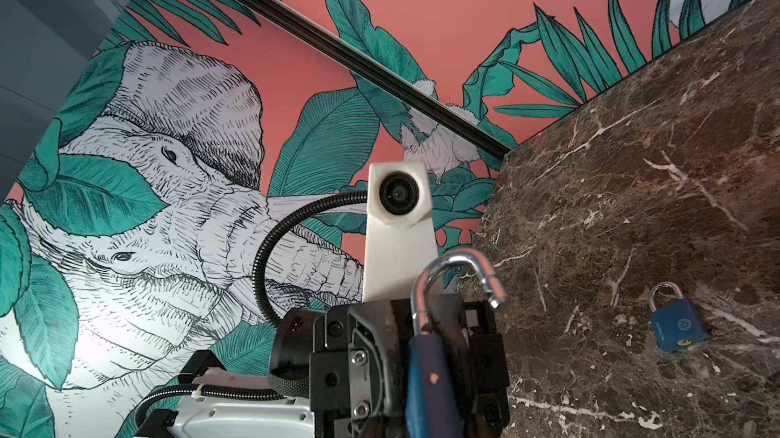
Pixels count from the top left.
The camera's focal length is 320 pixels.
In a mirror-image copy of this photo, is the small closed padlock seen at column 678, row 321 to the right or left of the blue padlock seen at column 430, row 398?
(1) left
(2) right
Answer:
1
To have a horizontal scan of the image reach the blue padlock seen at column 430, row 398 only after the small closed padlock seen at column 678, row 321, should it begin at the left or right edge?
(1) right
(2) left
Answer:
1
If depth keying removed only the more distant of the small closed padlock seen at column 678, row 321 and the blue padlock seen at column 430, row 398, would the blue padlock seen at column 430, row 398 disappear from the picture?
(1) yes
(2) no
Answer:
2
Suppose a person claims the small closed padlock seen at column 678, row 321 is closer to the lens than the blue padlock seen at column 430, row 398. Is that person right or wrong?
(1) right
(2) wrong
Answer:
2
